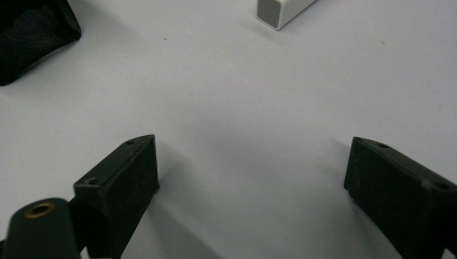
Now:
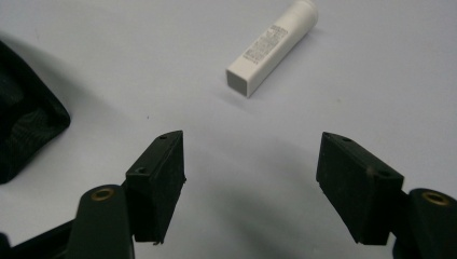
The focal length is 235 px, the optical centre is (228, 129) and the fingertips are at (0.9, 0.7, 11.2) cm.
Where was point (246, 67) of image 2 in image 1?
out of view
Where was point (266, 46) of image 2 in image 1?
out of view
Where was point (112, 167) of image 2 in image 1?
[121, 85]
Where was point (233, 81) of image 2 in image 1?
[264, 5]
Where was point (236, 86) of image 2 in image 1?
[266, 16]
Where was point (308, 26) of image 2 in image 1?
out of view
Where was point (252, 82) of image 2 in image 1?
[286, 8]
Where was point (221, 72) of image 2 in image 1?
[251, 4]
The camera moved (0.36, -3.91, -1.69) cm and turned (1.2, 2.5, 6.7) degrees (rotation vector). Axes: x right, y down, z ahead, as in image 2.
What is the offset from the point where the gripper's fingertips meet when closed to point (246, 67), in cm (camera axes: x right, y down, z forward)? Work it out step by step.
In image 1: out of view, so can't triangulate
Depth by eye ≈ 15.3 cm
Right of the camera = (x - centre x) * depth / focal length = (246 - 228) * 15.3 / 235 = 1.2 cm
Down from the camera = (y - centre y) * depth / focal length = (67 - 129) * 15.3 / 235 = -4.0 cm
From the fingertips = (right, down, depth) - fingertips = (1.2, -4.0, 15.3) - (0.9, 0.7, 11.2) = (0.3, -4.7, 4.1) cm
Between the fingers? no
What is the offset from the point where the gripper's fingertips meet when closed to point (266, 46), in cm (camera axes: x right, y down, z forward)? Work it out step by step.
In image 1: out of view, so can't triangulate
Depth by eye ≈ 16.0 cm
Right of the camera = (x - centre x) * depth / focal length = (266 - 228) * 16.0 / 235 = 2.6 cm
Down from the camera = (y - centre y) * depth / focal length = (46 - 129) * 16.0 / 235 = -5.7 cm
From the fingertips = (right, down, depth) - fingertips = (2.6, -5.7, 16.0) - (0.9, 0.7, 11.2) = (1.7, -6.4, 4.8) cm
Between the fingers? no
